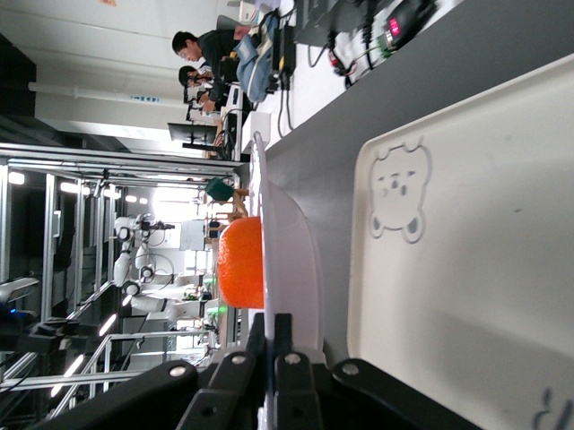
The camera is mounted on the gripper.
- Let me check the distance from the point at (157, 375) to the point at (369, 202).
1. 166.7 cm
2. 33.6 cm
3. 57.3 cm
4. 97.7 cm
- 2
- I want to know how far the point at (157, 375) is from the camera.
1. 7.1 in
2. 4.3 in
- 2
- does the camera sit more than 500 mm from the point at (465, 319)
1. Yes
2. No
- 2
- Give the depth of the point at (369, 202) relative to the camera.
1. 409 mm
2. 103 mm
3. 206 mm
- 1
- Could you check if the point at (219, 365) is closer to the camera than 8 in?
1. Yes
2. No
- 1
